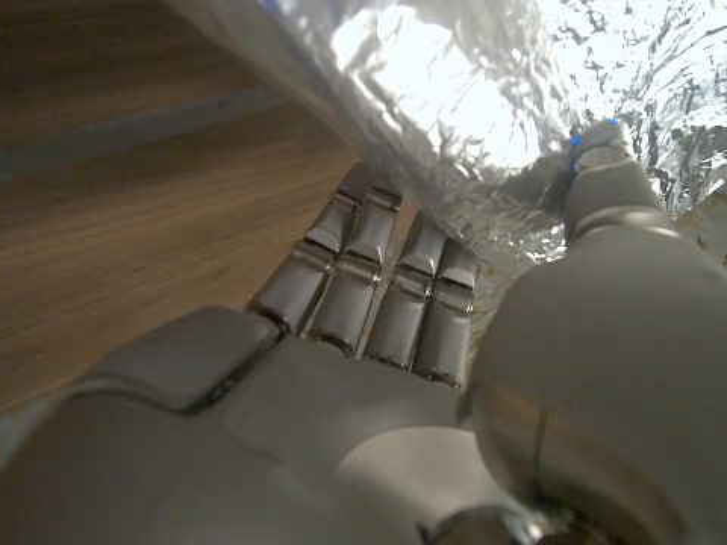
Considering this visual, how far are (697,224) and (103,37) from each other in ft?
2.39

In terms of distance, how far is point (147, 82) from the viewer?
0.22 m

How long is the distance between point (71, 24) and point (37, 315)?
0.770 feet

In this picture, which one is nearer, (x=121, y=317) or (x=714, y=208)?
(x=121, y=317)

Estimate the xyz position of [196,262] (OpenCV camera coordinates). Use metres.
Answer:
(-0.162, -0.008, 0.359)

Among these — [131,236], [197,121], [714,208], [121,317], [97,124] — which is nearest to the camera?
[97,124]

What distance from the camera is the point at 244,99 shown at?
0.25 m

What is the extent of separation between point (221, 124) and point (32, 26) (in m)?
0.09

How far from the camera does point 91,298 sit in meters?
0.33

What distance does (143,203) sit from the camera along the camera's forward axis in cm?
28.1

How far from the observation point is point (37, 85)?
20.0cm

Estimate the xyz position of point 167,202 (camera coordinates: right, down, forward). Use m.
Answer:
(-0.152, -0.051, 0.290)

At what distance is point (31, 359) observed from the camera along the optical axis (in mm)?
356

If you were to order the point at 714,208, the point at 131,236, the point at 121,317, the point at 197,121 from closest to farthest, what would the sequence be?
the point at 197,121
the point at 131,236
the point at 121,317
the point at 714,208

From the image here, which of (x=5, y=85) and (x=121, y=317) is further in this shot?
(x=121, y=317)

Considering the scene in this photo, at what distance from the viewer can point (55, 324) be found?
0.34 metres

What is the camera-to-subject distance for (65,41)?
0.627 ft

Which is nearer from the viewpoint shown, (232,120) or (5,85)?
(5,85)

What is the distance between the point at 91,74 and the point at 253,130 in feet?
0.30

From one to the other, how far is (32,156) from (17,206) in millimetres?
39

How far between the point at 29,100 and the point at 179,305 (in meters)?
0.23

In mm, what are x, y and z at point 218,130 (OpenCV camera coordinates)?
(-102, -94, 262)

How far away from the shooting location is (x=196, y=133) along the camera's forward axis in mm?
257
